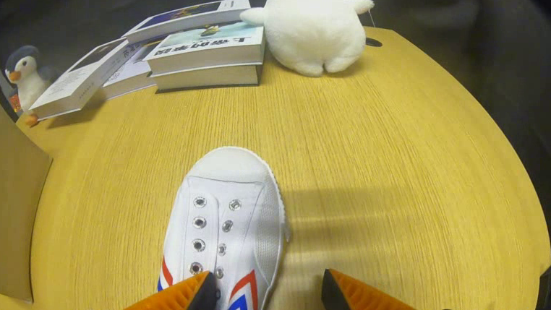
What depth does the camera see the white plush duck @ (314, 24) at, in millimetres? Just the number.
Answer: 267
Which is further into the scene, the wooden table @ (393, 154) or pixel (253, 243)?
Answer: wooden table @ (393, 154)
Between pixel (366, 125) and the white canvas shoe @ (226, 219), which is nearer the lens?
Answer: white canvas shoe @ (226, 219)
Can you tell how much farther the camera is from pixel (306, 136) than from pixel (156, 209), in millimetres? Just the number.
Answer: 48
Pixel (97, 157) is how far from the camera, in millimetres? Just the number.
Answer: 258
